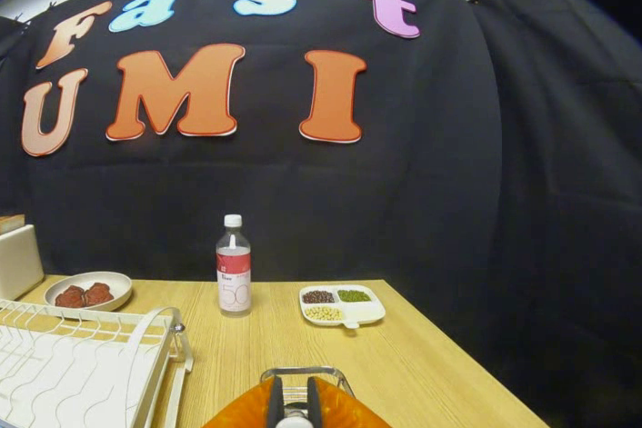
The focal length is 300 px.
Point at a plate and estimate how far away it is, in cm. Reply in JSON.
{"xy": [358, 311], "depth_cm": 49.6}
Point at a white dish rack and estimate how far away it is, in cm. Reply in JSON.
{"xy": [55, 370], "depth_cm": 26.7}
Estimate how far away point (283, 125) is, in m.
0.647
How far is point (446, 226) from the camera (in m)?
0.712
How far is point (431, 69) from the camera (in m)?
0.596
